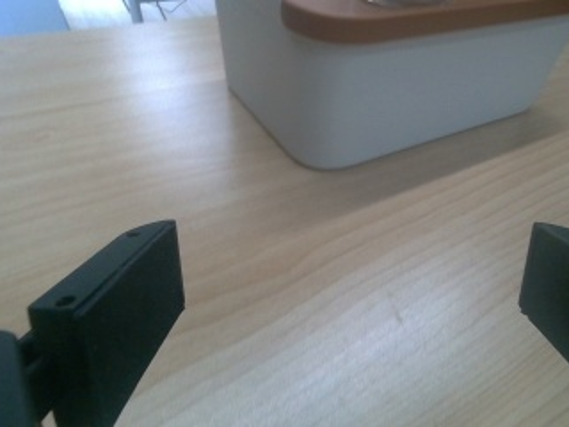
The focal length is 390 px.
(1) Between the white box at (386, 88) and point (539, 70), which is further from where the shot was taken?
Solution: Point (539, 70)
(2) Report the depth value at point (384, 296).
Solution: ~18.2 centimeters
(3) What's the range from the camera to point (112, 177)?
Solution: ~24.3 centimeters
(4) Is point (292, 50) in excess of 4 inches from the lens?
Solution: Yes
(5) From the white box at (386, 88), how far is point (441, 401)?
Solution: ~16.2 centimeters
